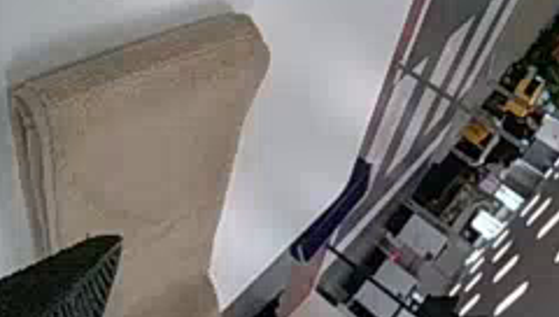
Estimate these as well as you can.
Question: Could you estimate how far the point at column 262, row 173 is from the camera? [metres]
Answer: About 0.605 metres

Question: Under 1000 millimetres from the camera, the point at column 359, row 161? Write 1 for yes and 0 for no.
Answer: 0

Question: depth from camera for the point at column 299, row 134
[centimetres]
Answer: About 62.0 centimetres

